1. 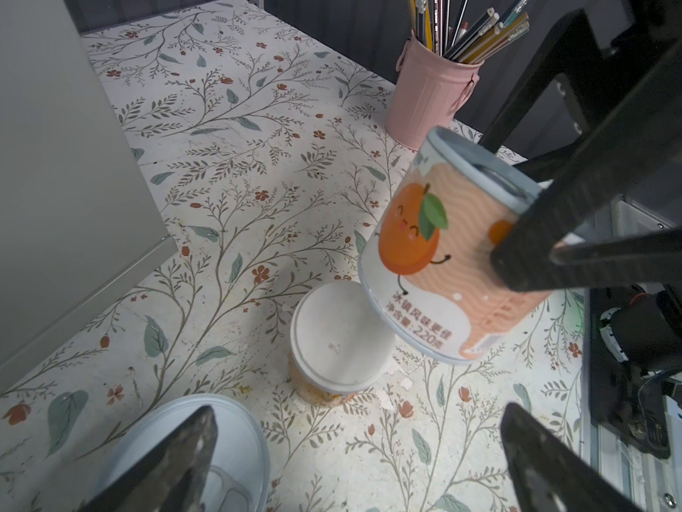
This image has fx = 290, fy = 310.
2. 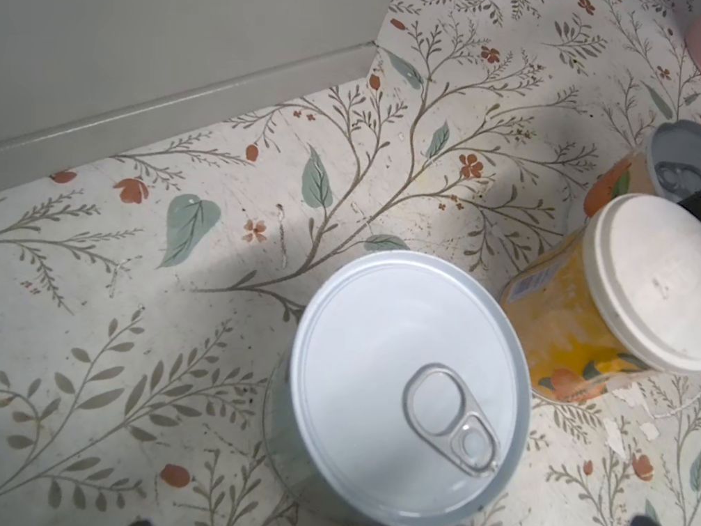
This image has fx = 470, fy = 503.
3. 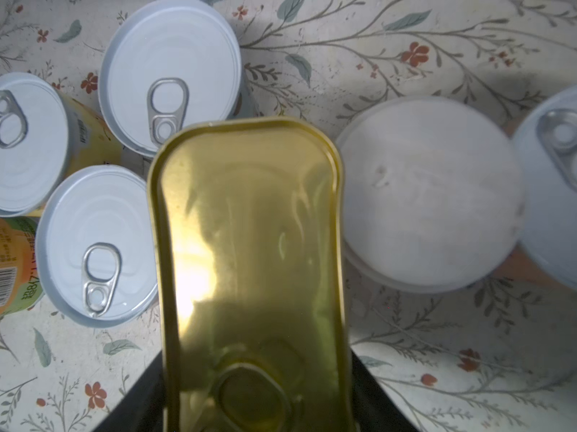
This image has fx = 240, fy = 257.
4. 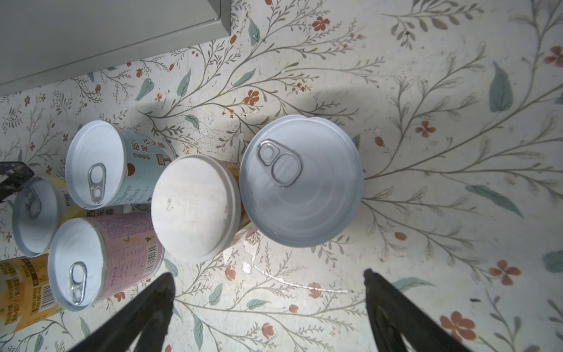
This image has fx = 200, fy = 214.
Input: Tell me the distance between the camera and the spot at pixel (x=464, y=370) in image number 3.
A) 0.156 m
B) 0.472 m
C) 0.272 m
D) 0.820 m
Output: A
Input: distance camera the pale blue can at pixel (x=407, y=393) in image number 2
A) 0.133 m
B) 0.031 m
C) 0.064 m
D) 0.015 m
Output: A
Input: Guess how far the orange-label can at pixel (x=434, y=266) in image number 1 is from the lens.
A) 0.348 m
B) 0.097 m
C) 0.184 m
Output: B
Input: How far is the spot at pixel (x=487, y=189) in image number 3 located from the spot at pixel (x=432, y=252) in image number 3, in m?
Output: 0.026 m.
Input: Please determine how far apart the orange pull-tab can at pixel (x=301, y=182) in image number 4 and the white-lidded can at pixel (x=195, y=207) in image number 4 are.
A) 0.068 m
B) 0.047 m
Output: A
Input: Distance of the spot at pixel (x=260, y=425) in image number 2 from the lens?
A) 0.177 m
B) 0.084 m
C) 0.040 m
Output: A
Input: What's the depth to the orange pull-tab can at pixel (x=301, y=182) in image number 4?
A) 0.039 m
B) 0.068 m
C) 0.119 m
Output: C
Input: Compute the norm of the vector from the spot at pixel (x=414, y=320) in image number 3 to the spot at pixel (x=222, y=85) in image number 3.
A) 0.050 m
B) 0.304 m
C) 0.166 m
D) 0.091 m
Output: C
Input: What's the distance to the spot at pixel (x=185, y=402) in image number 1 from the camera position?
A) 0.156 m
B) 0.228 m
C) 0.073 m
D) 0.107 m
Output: A
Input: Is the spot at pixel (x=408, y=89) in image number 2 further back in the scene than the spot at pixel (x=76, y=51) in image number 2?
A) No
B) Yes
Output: B
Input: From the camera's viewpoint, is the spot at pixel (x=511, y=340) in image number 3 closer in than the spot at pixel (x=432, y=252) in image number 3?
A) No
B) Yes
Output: A
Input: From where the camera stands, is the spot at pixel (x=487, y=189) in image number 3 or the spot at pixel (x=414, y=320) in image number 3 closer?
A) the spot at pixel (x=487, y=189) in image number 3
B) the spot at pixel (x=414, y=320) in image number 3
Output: A
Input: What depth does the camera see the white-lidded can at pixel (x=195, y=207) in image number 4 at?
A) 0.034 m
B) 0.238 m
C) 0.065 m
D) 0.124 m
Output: D
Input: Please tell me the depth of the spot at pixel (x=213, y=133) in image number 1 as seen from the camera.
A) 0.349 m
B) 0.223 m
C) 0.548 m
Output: A
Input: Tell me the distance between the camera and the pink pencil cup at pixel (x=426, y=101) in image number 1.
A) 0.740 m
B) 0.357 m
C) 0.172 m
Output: B
